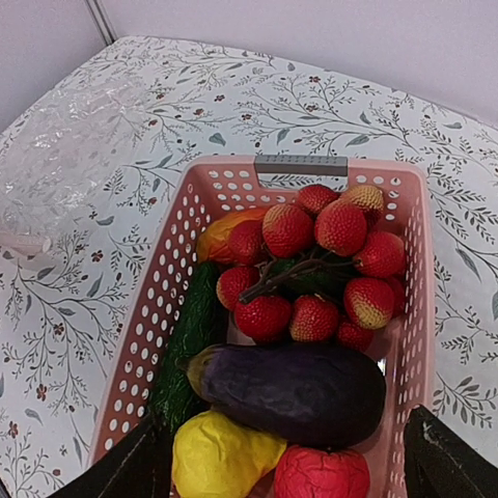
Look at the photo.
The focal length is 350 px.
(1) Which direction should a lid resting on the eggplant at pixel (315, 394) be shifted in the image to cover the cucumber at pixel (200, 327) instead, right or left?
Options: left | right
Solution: left
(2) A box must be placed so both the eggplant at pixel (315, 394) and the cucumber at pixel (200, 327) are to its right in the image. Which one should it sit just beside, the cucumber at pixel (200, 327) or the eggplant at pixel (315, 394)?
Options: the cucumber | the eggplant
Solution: the cucumber
